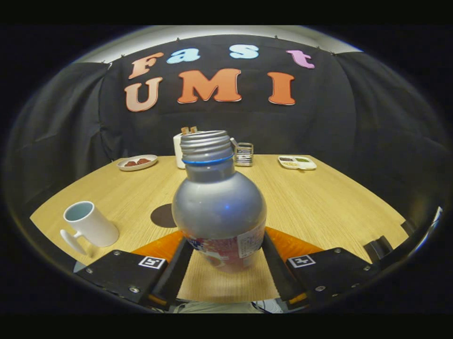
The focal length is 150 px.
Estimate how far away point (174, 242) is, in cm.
11.0
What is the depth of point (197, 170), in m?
0.090
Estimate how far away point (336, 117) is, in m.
0.759
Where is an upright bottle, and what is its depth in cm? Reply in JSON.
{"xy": [218, 207], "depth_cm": 8.8}
